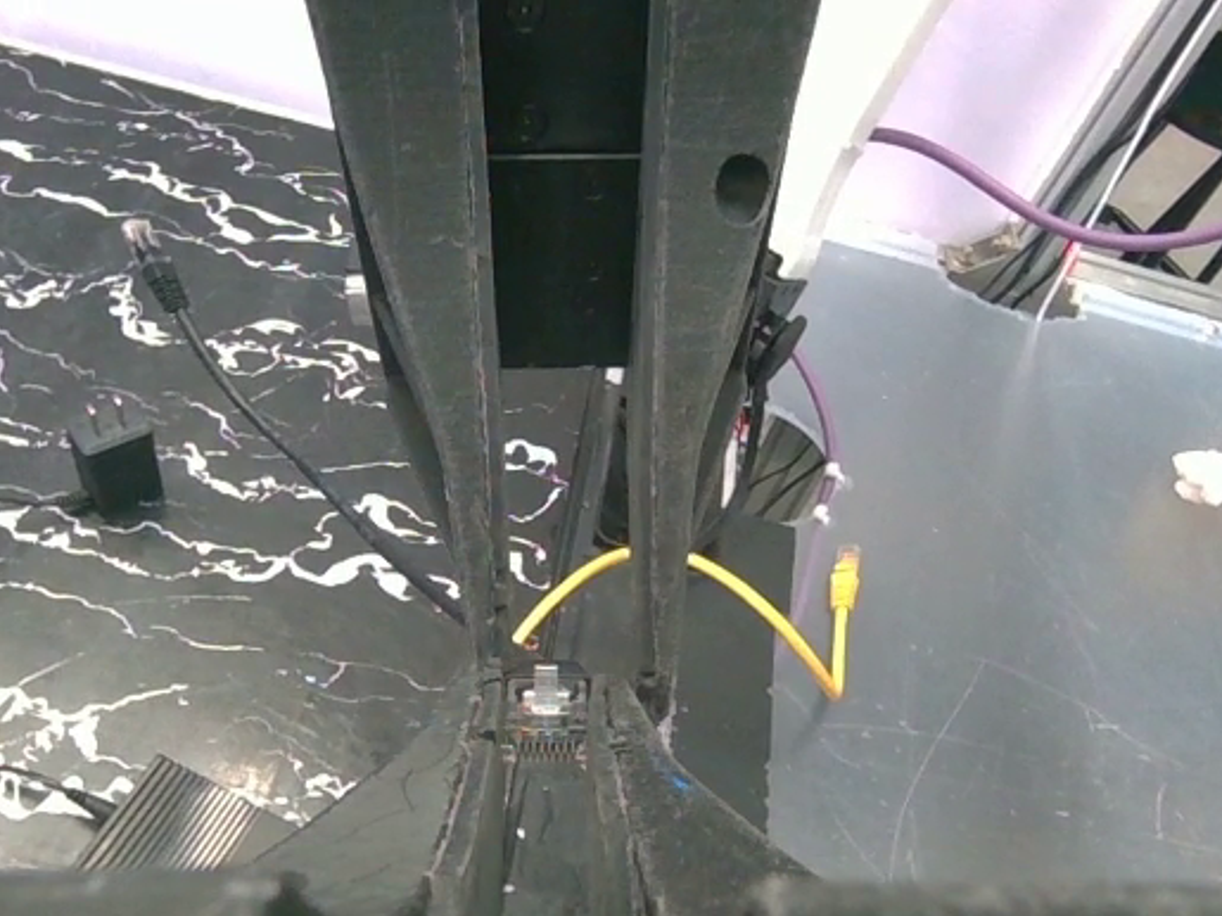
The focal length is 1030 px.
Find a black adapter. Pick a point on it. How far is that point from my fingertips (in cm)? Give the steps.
Where the fingertips would meet: at (544, 692), depth ≈ 14.9 cm
Black adapter: at (115, 452), depth ≈ 49.3 cm
Ahead = object depth - fingertip depth = 49.3 - 14.9 = 34.4 cm
Right of the fingertips ≈ -21.2 cm
Down from the fingertips ≈ -7.5 cm
Straight-line distance = sqrt(ahead^2 + right^2 + down^2) = sqrt(34.4^2 + (-21.2)^2 + (-7.5)^2) = 41.1 cm
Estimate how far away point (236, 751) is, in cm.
46.3
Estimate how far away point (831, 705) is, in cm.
54.0
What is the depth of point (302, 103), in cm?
76.3
